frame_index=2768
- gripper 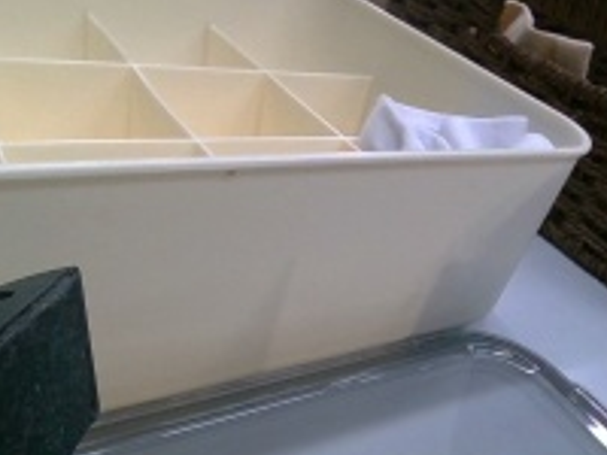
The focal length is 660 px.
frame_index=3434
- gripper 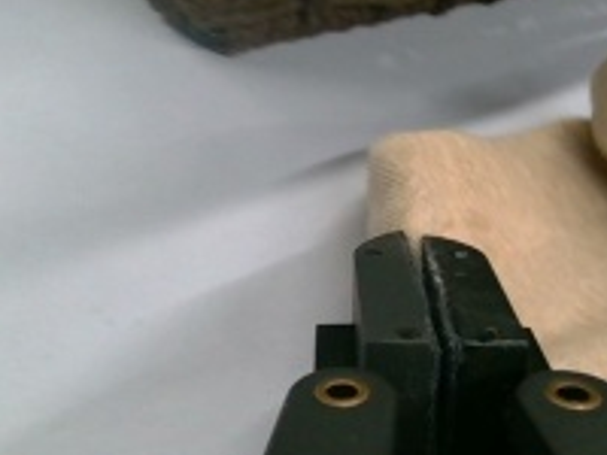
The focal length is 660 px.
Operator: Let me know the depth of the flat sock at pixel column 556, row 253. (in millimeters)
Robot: 135 mm.
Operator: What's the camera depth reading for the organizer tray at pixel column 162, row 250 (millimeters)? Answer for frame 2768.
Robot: 147 mm.
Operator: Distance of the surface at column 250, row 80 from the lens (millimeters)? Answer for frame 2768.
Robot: 283 mm.
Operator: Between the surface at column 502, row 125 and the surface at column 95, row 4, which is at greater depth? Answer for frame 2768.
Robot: The surface at column 95, row 4.
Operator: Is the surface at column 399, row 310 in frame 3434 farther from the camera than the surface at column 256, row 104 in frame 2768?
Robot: Nope.
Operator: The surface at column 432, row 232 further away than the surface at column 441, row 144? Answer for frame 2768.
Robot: Nope.
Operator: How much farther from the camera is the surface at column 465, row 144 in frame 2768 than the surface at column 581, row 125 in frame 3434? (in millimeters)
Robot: 69 mm.
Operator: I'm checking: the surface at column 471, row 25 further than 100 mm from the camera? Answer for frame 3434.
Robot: Yep.
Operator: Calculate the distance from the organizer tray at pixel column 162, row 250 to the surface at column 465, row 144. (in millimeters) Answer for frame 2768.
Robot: 130 mm.
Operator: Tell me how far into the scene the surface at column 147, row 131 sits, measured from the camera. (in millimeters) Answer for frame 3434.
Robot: 138 mm.
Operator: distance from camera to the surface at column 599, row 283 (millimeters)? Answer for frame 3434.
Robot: 130 mm.
